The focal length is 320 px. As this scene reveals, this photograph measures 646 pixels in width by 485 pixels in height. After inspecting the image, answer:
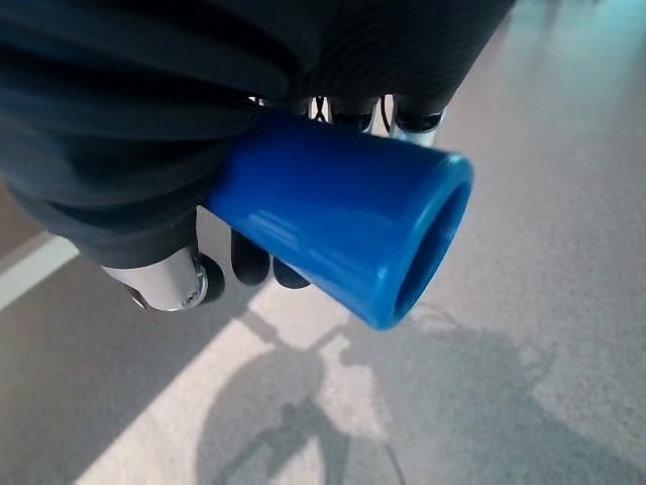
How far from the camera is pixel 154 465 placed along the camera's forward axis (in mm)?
316

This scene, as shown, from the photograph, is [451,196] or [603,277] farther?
[603,277]

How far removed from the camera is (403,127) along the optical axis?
0.100m

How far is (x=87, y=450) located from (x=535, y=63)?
3.222 feet

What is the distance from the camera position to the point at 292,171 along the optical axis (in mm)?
66

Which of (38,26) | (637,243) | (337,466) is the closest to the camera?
(38,26)

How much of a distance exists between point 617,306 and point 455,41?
0.433 m

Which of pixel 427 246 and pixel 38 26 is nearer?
pixel 38 26

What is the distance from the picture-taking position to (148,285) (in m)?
0.084

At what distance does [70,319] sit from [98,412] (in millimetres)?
148

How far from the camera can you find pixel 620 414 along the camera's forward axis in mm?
290

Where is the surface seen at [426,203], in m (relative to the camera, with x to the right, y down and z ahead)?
(0.020, -0.009, 0.055)

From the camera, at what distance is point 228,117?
0.181 ft

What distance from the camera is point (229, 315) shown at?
40.5cm

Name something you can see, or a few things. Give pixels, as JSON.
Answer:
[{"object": "blue crank grip", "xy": [343, 227]}]

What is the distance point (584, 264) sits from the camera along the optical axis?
1.252ft

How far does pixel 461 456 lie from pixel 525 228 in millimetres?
295

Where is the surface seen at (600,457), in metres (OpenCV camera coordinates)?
(0.257, 0.175, 0.275)
